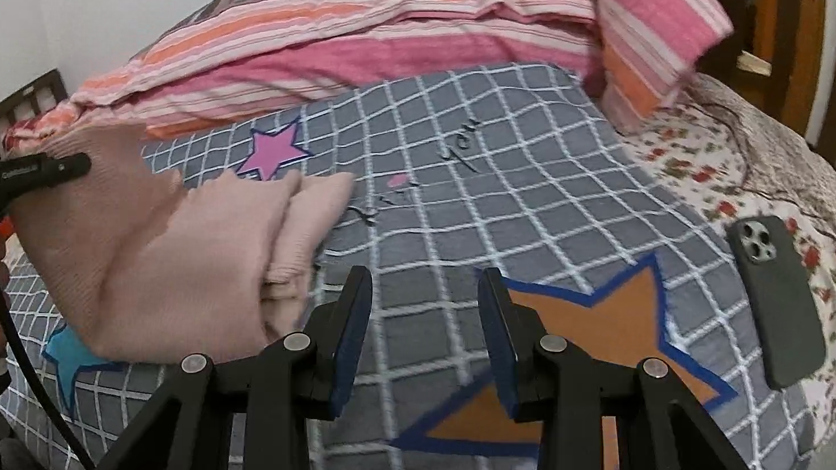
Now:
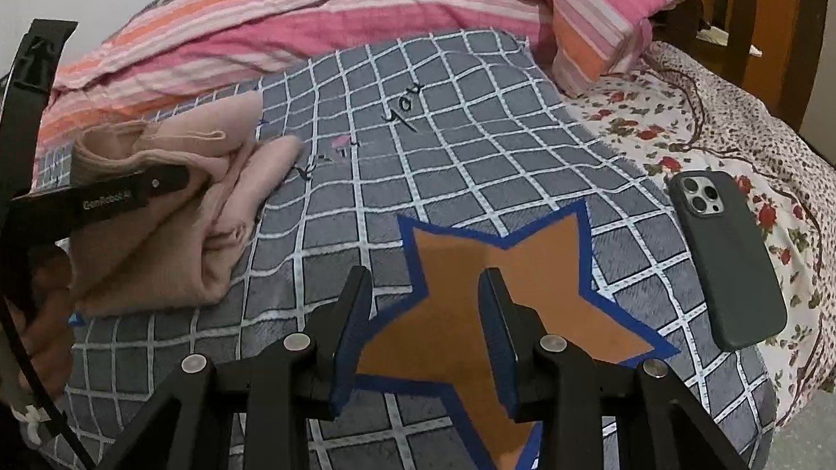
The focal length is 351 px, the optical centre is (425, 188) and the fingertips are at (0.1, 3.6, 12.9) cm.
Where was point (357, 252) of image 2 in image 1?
[439, 312]
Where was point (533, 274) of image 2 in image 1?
[615, 330]
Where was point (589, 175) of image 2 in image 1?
[655, 223]
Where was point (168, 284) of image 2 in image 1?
[219, 334]
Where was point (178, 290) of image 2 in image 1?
[233, 342]
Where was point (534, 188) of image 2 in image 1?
[607, 239]
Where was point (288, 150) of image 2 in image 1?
[342, 188]
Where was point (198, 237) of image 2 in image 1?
[249, 284]
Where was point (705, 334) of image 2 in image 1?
[760, 376]
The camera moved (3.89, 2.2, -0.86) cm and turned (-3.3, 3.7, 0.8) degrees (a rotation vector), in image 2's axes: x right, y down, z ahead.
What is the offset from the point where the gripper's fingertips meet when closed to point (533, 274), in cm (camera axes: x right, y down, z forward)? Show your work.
Match in image 1: (615, 330)
Lens distortion: too large to triangulate
Depth ≈ 18.7 cm
Right of the camera ≈ 6.1 cm
Down from the camera ≈ 4.8 cm
From the fingertips = (right, down, depth) - fingertips = (6.1, 4.8, 18.7) - (0.1, 3.6, 12.9) = (6.0, 1.2, 5.8) cm
Would the fingertips close on that exact spot? no
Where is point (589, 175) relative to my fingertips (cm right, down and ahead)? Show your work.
Match in image 1: (655, 223)
Lens distortion: too large to triangulate
Depth ≈ 25.5 cm
Right of the camera ≈ 12.9 cm
Down from the camera ≈ -1.0 cm
From the fingertips = (right, down, depth) - fingertips = (12.9, -1.0, 25.5) - (0.1, 3.6, 12.9) = (12.8, -4.6, 12.6) cm
Would the fingertips close on that exact spot? no
